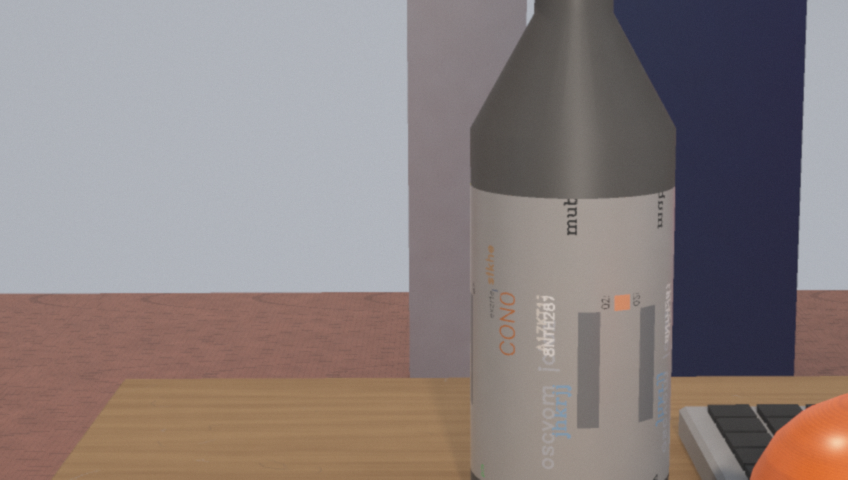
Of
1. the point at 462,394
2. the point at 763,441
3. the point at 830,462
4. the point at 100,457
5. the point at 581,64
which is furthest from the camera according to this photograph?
the point at 462,394

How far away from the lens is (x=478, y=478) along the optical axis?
0.544 meters

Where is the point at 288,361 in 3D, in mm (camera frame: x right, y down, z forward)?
(-354, 317, 4192)

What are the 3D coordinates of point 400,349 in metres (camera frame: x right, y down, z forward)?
(-0.063, 0.294, 4.312)

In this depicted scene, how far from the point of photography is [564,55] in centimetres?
51.2

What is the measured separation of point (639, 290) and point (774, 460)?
10.3cm

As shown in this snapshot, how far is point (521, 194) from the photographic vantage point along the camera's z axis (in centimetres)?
51.0

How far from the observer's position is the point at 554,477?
522 mm

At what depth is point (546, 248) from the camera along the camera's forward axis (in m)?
0.510

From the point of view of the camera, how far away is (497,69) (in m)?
3.835

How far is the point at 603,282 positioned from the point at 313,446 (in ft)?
0.558

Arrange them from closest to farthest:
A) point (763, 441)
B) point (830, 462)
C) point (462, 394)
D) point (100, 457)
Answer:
point (830, 462)
point (763, 441)
point (100, 457)
point (462, 394)

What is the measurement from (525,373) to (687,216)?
10.243ft

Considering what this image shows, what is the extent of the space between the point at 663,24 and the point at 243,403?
293.9cm

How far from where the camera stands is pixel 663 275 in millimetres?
525

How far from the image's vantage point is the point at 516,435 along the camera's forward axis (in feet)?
1.723

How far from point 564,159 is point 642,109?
0.032m

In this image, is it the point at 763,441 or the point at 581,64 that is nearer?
the point at 581,64

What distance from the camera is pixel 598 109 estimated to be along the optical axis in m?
0.506

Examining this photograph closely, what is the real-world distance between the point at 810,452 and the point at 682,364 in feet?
10.757

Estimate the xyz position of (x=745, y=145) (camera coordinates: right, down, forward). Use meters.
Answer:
(0.713, -0.209, 3.561)

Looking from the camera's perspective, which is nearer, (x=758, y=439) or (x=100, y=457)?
(x=758, y=439)
